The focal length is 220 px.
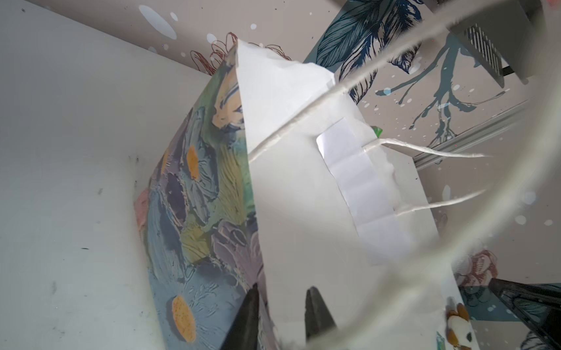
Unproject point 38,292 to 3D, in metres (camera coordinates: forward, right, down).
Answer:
(0.235, -0.252, 0.115)

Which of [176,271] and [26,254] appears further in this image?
[26,254]

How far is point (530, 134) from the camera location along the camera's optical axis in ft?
2.023

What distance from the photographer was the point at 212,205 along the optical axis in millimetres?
129

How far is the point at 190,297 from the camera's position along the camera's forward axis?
17.2 cm

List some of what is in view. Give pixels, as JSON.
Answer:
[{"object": "handles", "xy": [428, 152]}]

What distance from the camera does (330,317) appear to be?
0.247 feet

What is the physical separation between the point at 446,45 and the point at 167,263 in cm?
64.2

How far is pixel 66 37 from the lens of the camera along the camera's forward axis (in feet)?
1.128

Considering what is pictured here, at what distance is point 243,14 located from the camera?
395 mm

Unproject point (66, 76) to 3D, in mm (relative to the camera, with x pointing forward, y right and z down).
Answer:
(324, -313, -135)

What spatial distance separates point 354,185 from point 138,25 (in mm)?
447

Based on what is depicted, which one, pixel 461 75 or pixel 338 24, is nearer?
pixel 338 24

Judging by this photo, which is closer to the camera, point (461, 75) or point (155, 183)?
point (155, 183)

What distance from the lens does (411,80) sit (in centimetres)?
55.9

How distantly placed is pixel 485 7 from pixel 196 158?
13.87 inches

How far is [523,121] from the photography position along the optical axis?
2.110 ft

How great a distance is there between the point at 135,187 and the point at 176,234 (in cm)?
18.8
